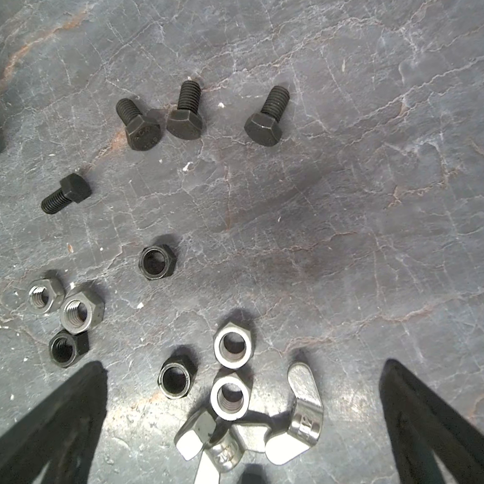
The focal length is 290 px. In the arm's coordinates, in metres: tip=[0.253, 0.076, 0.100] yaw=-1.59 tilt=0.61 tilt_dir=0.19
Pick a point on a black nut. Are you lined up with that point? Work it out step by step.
Black nut: at (68, 345)
Going straight down, the gripper lands at: (260, 322)
Offset right in the picture ≈ -0.133 m
Offset up in the picture ≈ -0.017 m
Picture right, in the arm's axes = (cos(yaw), sin(yaw)) = (cos(-1.59), sin(-1.59)) = (-0.019, -1.000)
Picture up, in the arm's axes = (-sin(yaw), cos(yaw)) = (1.000, -0.019)
Move = offset right × picture right + offset up × picture up = -0.133 × (-0.019, -1.000) + (-0.017) × (1.000, -0.019) = (-0.014, 0.133) m
Target = tip + move = (0.253, 0.076) + (-0.014, 0.133) = (0.239, 0.209) m
Distance to move = √((-0.014)² + 0.133²) = 0.134 m
Lined up (within 0.02 m)? 0.134 ≥ 0.02, so no
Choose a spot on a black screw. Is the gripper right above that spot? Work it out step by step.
Black screw: at (144, 133)
Going straight down, the gripper lands at: (260, 322)
Offset right in the picture ≈ -0.074 m
Offset up in the picture ≈ 0.116 m
Picture right, in the arm's axes = (cos(yaw), sin(yaw)) = (cos(-1.59), sin(-1.59)) = (-0.019, -1.000)
Picture up, in the arm's axes = (-sin(yaw), cos(yaw)) = (1.000, -0.019)
Move = offset right × picture right + offset up × picture up = -0.074 × (-0.019, -1.000) + 0.116 × (1.000, -0.019) = (0.117, 0.072) m
Target = tip + move = (0.253, 0.076) + (0.117, 0.072) = (0.370, 0.148) m
Distance to move = √(0.117² + 0.072²) = 0.137 m
Lined up (within 0.02 m)? 0.137 ≥ 0.02, so no
